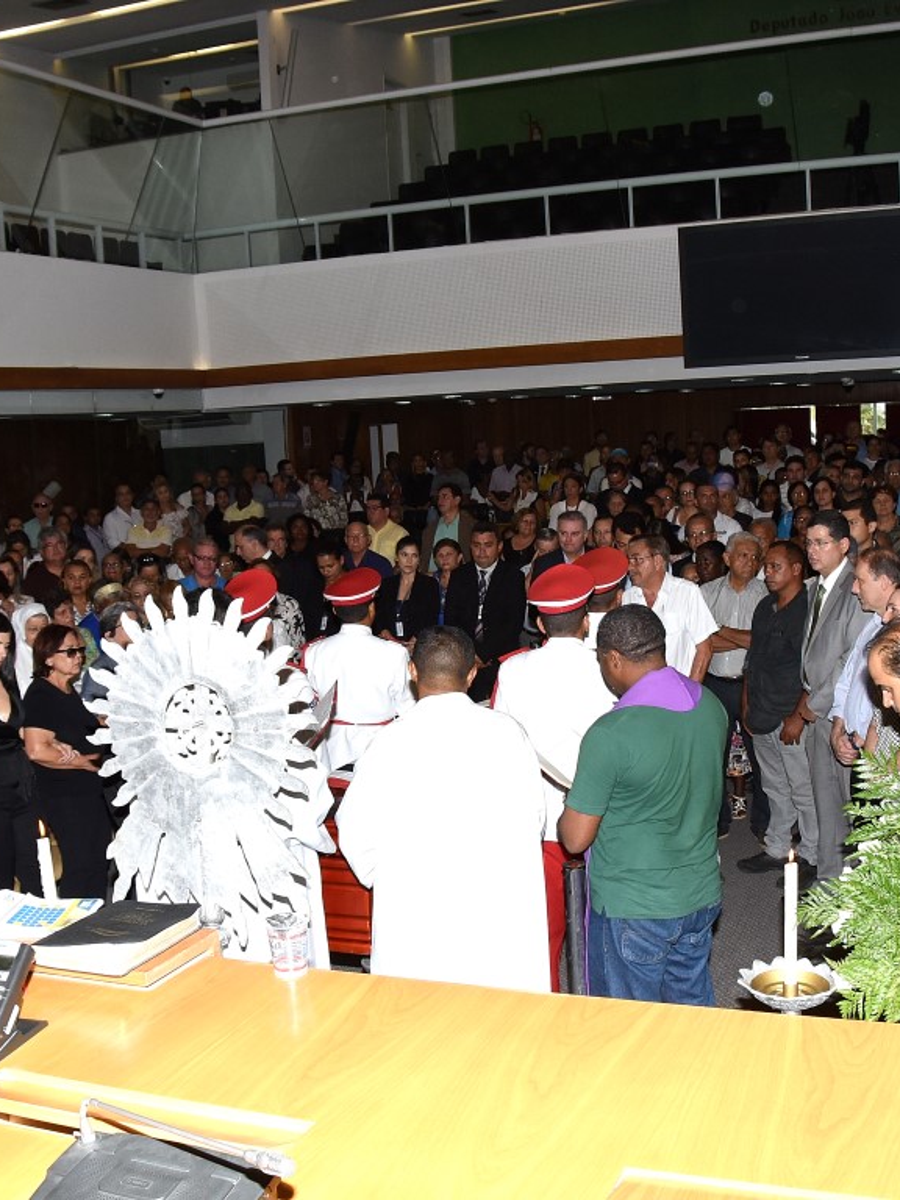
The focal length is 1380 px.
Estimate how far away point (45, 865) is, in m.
2.87
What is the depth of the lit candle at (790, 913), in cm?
266.2
